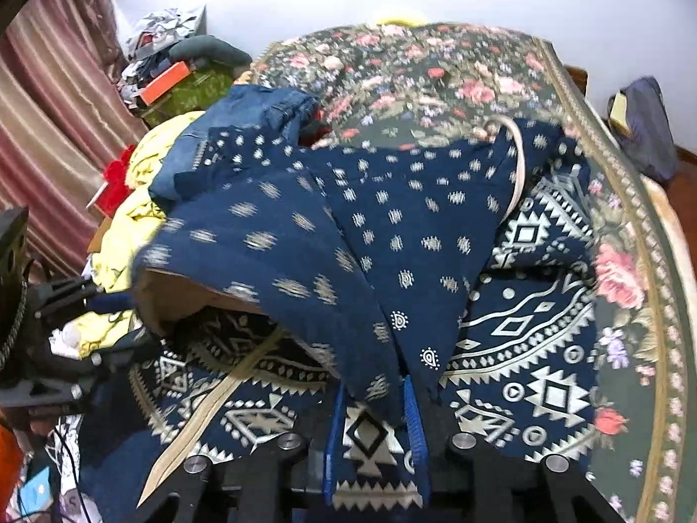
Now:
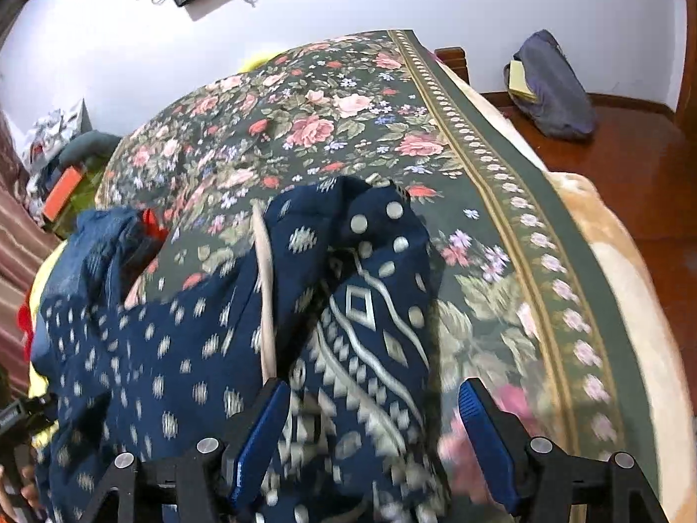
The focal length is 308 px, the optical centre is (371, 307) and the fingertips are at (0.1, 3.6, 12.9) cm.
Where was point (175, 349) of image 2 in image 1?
[427, 171]
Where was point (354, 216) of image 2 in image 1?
[561, 144]
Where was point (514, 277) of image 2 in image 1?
[623, 210]
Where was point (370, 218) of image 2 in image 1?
[567, 148]
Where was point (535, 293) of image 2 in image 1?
[634, 221]
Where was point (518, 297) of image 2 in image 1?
[625, 218]
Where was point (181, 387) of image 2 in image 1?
[438, 191]
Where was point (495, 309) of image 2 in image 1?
[615, 219]
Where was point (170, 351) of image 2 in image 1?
[423, 170]
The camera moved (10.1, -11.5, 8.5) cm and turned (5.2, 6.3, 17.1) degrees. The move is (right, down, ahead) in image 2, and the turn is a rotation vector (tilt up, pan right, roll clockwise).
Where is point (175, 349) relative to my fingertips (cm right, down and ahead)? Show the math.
In image 1: (427, 171)
Lens distortion: too large to triangulate
Depth by eye ≈ 14.6 cm
Right of the camera ≈ -11.0 cm
Down from the camera ≈ 2.3 cm
From the fingertips = (right, down, depth) − fingertips = (-11.0, 2.3, 14.6) − (0.1, 3.6, 12.9) = (-11.1, -1.3, 1.7) cm
If I closed now, would that point be between the fingertips? no
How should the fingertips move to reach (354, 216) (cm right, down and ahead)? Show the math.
In image 1: (561, 144)
Lens distortion: too large to triangulate
Depth by eye ≈ 13.8 cm
Right of the camera = (x − centre x) × depth / focal length = (354 − 371) × 13.8 / 308 = -0.8 cm
Down from the camera = (y − centre y) × depth / focal length = (216 − 307) × 13.8 / 308 = -4.1 cm
From the fingertips = (right, down, depth) − fingertips = (-0.8, -4.1, 13.8) − (0.1, 3.6, 12.9) = (-0.9, -7.7, 0.9) cm
If I closed now, would that point be between the fingertips? no
